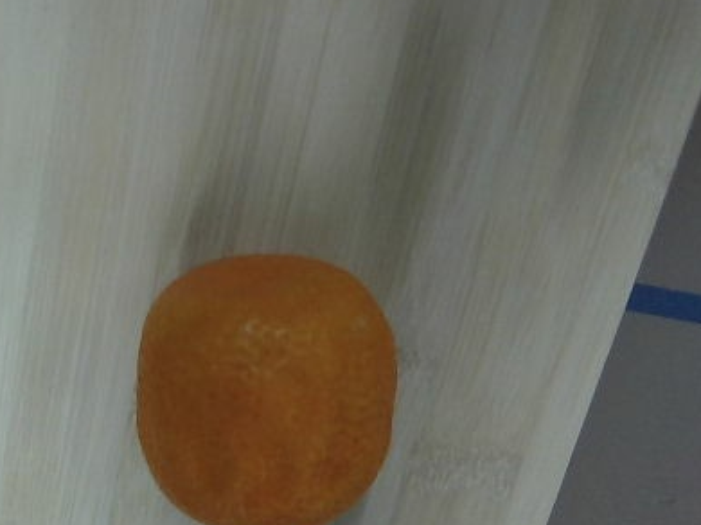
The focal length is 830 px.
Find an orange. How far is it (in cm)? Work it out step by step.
Pixel: (266, 364)
Endpoints: (137, 395), (394, 395)
Size in the image = 394 - 137 = 257 px
True size: about 6.7 cm
Distance from the camera = focal length * true size / size in the image = 830 * 6.7 / 257 = 21.6 cm
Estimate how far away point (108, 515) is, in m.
0.29
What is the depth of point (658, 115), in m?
0.25
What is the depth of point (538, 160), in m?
0.25
